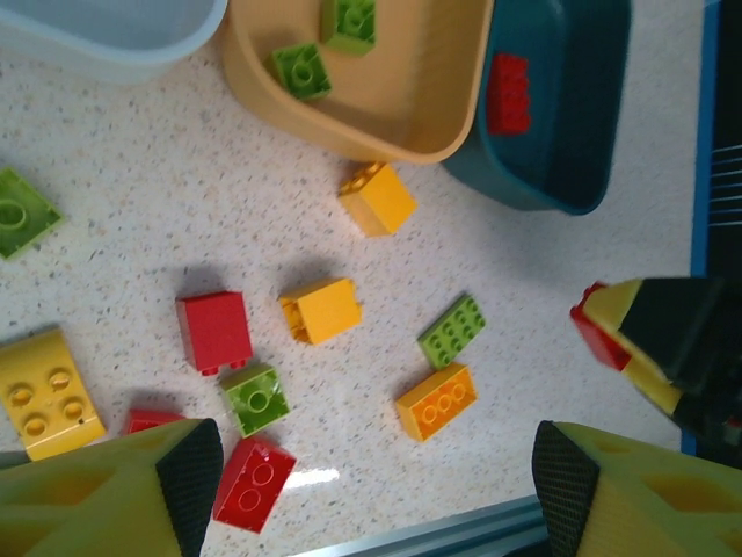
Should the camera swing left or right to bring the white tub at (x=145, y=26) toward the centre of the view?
Left
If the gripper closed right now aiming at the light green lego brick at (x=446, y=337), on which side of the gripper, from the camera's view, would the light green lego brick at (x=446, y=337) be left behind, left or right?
Right
